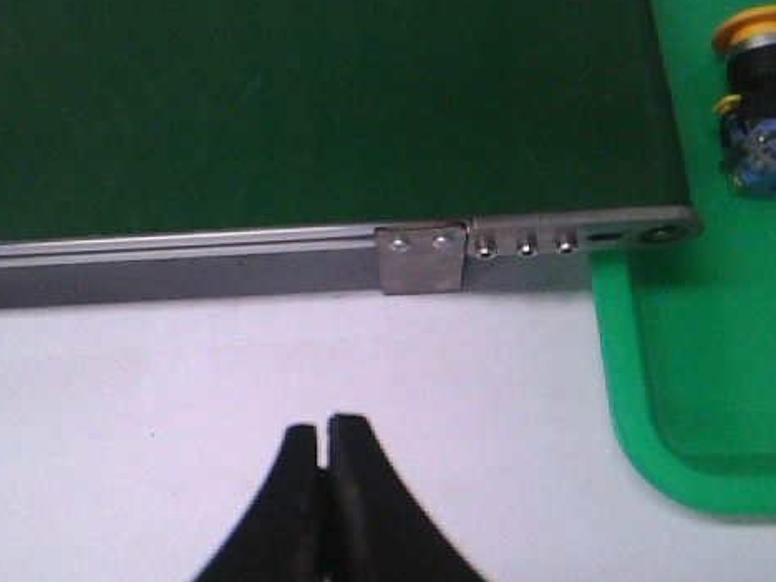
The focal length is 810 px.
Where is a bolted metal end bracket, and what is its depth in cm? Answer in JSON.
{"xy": [425, 257], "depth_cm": 30.9}
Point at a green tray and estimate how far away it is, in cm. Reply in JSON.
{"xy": [725, 382], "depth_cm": 32.1}
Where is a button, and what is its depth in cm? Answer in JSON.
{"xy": [766, 100], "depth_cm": 33.6}
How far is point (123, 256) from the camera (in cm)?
30.4
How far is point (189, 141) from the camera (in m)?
0.312
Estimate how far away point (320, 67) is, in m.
0.318
